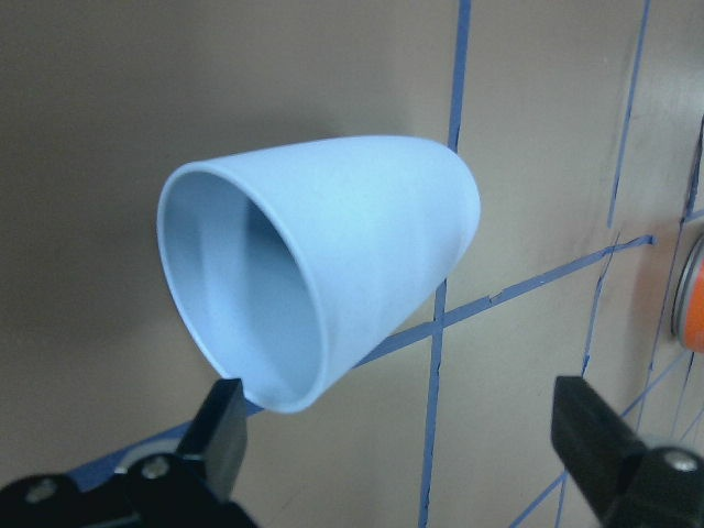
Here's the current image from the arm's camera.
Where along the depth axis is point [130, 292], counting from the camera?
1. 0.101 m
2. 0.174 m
2.
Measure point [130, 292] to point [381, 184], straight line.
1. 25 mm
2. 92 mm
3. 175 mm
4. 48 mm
2.
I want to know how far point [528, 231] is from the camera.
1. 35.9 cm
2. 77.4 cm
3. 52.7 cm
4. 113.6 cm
1.
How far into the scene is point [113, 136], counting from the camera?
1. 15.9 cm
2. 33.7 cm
1.
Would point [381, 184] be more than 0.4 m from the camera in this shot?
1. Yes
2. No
2.
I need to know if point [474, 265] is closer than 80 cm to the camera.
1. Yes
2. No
1.
